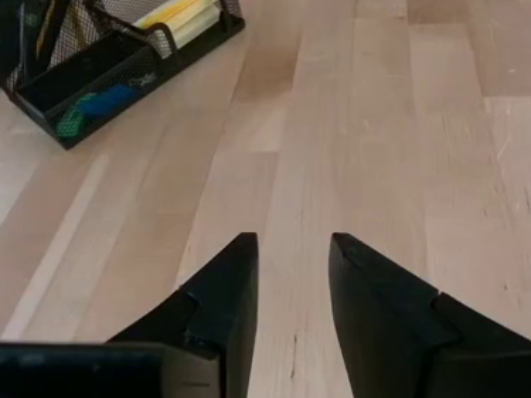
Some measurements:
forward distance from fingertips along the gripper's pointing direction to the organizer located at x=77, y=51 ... 32 centimeters
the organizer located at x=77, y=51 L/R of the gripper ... left
